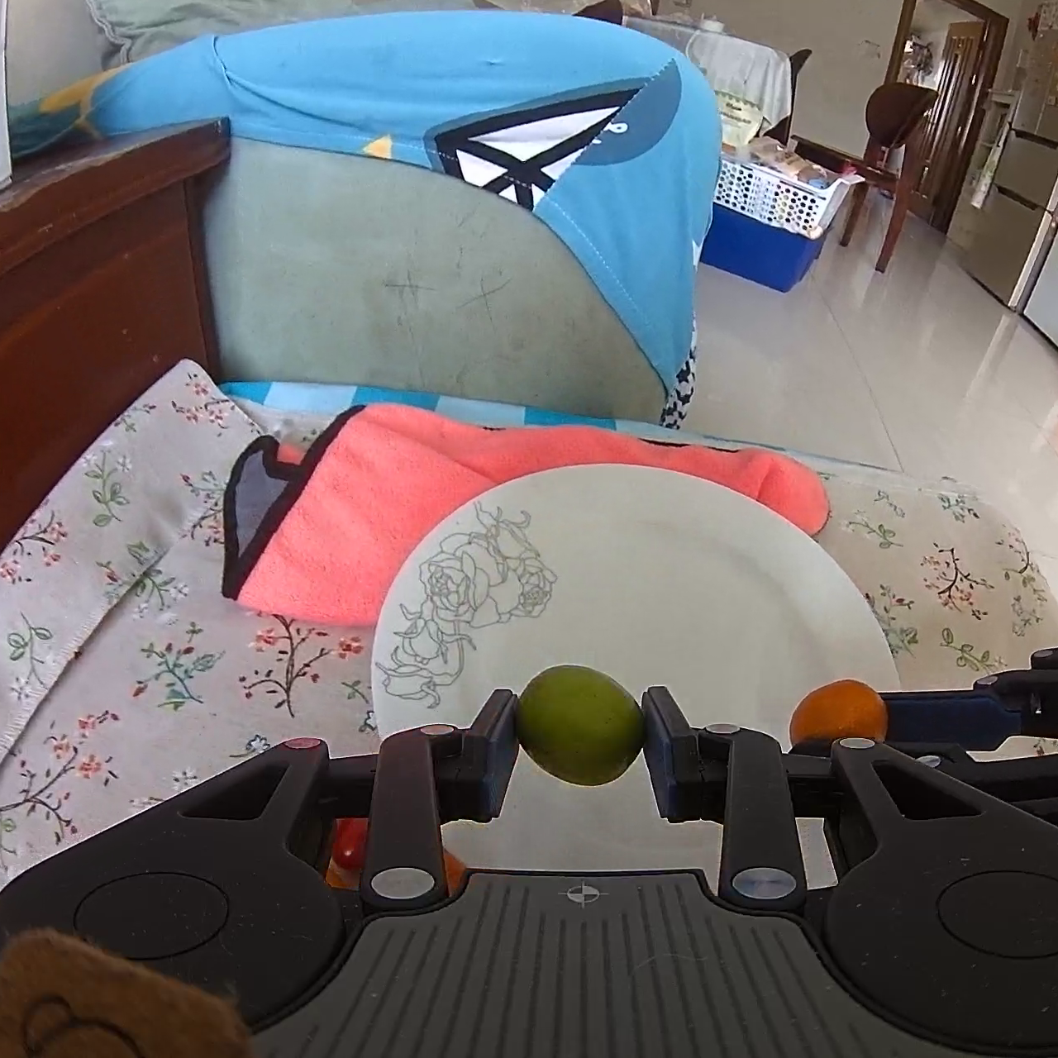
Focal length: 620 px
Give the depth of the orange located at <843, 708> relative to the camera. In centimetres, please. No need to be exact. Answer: 17 cm
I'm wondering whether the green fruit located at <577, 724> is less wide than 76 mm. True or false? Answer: true
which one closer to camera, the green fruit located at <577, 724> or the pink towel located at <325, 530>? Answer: the green fruit
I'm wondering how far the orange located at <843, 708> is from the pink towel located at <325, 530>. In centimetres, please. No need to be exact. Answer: 21 cm
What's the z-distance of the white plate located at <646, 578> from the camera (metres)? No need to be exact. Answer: 0.26 m
